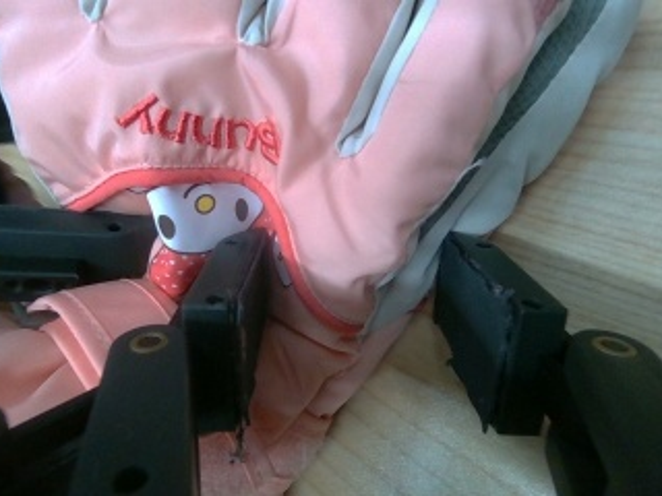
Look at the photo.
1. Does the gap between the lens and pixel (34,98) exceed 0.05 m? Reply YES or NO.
YES
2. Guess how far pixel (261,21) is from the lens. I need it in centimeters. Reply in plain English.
From where the picture was taken, pixel (261,21) is about 9.1 cm away.
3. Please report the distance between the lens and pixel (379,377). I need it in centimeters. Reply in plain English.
Pixel (379,377) is at a depth of 11.7 cm.
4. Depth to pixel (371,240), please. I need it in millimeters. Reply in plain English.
The distance between the lens and pixel (371,240) is 84 mm.
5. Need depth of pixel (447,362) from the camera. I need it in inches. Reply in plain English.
Along the camera's viewing axis, pixel (447,362) is 4.3 in out.
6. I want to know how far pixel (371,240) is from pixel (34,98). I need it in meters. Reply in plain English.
The Euclidean distance from pixel (371,240) to pixel (34,98) measures 0.079 m.
